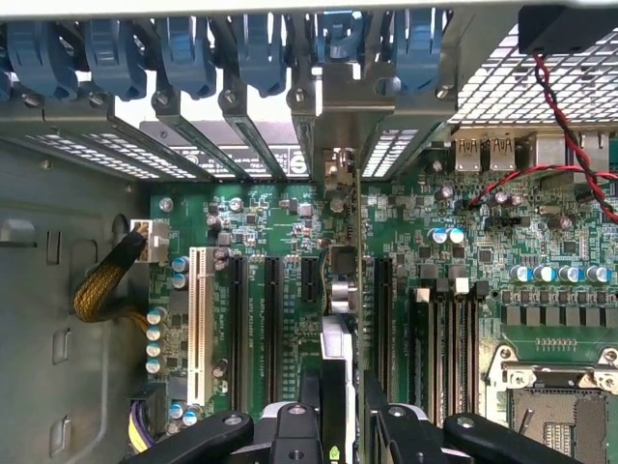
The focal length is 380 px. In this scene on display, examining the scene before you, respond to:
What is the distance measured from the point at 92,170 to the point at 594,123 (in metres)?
0.238

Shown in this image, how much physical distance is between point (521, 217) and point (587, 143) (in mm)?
45

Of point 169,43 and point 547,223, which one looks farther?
point 547,223

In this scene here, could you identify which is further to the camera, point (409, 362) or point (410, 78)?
point (409, 362)

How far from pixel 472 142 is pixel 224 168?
130 millimetres

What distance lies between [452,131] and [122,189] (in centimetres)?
17.7

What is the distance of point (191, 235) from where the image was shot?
0.731 ft

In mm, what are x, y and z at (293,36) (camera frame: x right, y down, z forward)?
(-4, -54, 102)

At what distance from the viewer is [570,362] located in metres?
0.207

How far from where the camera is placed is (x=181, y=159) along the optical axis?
0.562 feet

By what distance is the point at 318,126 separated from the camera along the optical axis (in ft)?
0.399

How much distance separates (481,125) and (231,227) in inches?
5.60

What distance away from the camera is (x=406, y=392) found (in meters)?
0.213

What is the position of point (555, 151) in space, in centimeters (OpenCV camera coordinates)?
(12.2, -4.2, 18.5)

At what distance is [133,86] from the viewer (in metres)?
0.105

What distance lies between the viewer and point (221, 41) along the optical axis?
0.102 m

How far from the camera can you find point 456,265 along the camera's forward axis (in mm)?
213

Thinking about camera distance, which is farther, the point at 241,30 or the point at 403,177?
the point at 403,177

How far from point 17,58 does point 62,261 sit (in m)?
0.091

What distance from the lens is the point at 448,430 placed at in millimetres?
99

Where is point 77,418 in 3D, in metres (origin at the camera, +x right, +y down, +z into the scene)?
(-0.106, 0.083, 0.173)
